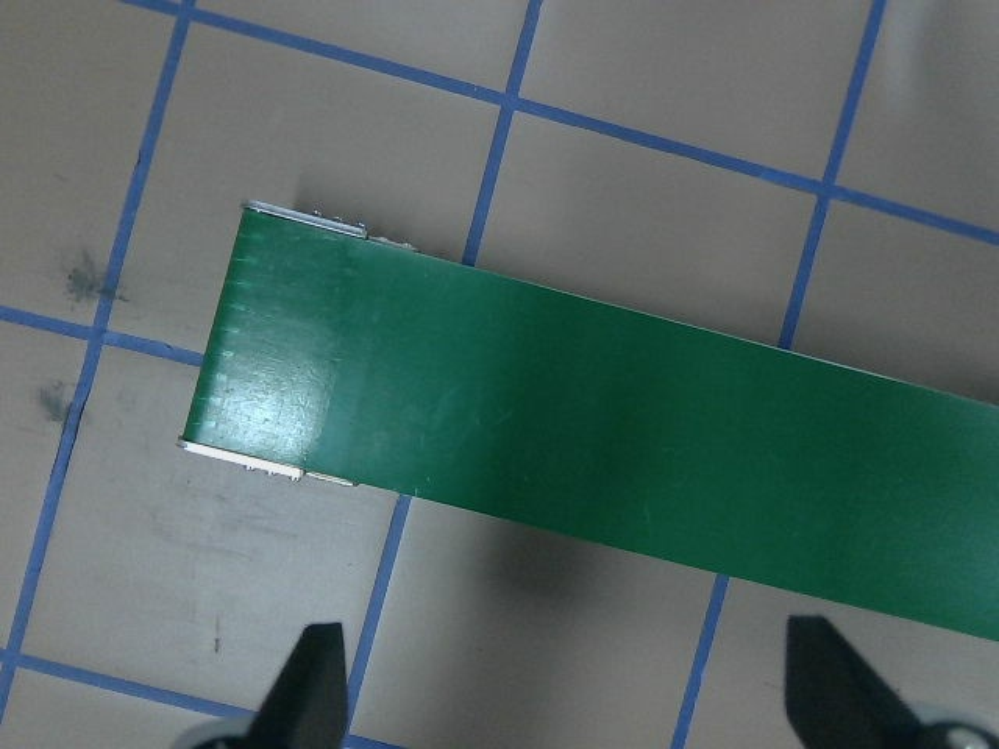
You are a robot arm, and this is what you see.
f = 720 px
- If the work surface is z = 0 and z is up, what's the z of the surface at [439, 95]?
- 0.0 cm
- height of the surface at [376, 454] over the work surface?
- 7.0 cm
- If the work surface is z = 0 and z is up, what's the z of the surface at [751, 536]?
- 7.1 cm
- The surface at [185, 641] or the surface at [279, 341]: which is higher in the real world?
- The surface at [279, 341]
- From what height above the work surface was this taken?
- 52.8 cm
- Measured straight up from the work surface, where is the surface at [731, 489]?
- 6.9 cm
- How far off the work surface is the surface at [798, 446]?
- 6.8 cm
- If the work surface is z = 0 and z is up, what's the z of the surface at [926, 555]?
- 6.9 cm
